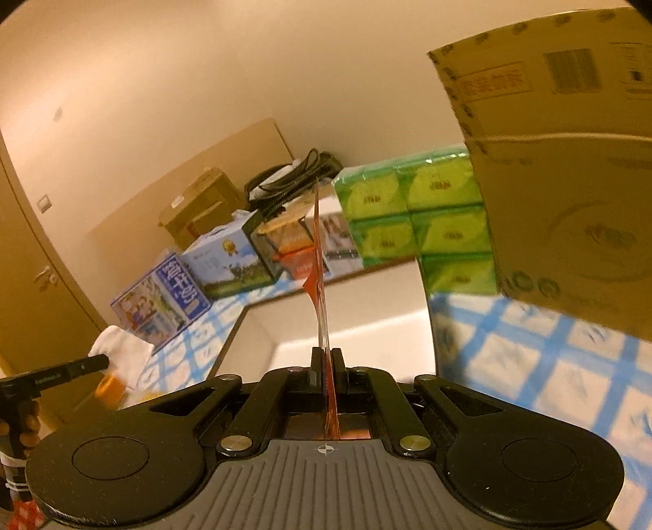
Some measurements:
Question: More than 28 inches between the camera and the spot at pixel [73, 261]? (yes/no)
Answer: yes

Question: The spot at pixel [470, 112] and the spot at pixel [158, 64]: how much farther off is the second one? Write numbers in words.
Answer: thirty-nine inches

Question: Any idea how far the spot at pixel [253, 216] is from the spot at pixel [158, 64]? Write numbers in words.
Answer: fifty-six inches

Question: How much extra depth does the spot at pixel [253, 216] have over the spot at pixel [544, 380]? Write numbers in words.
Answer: twenty-three inches

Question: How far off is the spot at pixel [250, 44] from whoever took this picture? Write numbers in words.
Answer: fifty-three inches

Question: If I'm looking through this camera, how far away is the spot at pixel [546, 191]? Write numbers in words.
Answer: eleven inches

